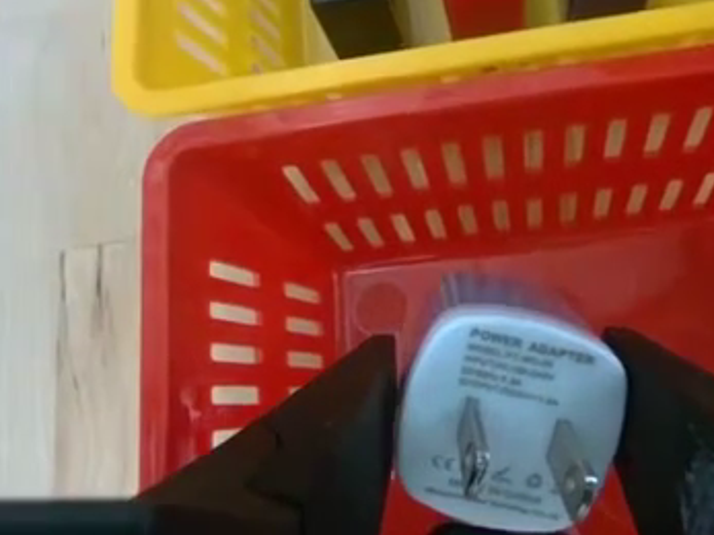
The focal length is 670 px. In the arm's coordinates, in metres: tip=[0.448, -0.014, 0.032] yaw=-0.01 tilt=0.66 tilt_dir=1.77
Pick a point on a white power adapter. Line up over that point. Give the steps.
White power adapter: at (505, 418)
Spot straight below the gripper: (506, 355)
Offset right in the picture ≈ 0.000 m
Offset up in the picture ≈ -0.011 m
Picture right, in the arm's axes = (cos(yaw), sin(yaw)) = (cos(-0.01), sin(-0.01)) = (1.000, -0.010)
Picture up, in the arm's axes = (-sin(yaw), cos(yaw)) = (0.010, 1.000)
Move = offset right * picture right + offset up * picture up = 0.000 * (1.000, -0.010) + (-0.011) * (0.010, 1.000) = (0.000, -0.011) m
Goal = tip + move = (0.448, -0.014) + (0.000, -0.011) = (0.448, -0.025) m
Distance to move = sqrt(0.000^2 + (-0.011)^2) = 0.011 m
Lined up before moving (within 0.02 m)? 0.011 < 0.02, so yes
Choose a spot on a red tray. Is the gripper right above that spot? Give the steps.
Red tray: at (254, 215)
Spot straight below the gripper: (506, 355)
Offset right in the picture ≈ -0.045 m
Offset up in the picture ≈ 0.026 m
Picture right, in the arm's axes = (cos(yaw), sin(yaw)) = (cos(-0.01), sin(-0.01)) = (1.000, -0.010)
Picture up, in the arm's axes = (-sin(yaw), cos(yaw)) = (0.010, 1.000)
Move = offset right * picture right + offset up * picture up = -0.045 * (1.000, -0.010) + 0.026 * (0.010, 1.000) = (-0.045, 0.026) m
Goal = tip + move = (0.448, -0.014) + (-0.045, 0.026) = (0.403, 0.012) m
Distance to move = sqrt((-0.045)^2 + 0.026^2) = 0.052 m
Lined up (within 0.02 m)? 0.052 >= 0.02, so no
